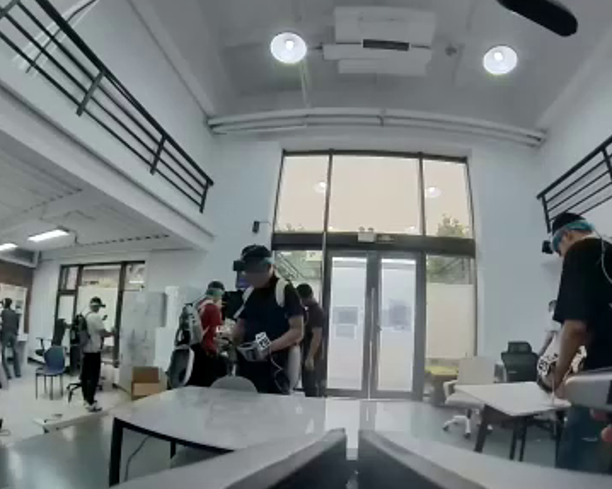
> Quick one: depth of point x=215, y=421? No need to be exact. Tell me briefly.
Approximately 0.9 m.
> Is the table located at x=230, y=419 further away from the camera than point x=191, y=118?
No
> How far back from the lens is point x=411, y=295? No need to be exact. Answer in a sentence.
The camera is 4.0 m from point x=411, y=295.
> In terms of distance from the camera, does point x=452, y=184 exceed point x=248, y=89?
No
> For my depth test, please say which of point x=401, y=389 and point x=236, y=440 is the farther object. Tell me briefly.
Probably point x=401, y=389.
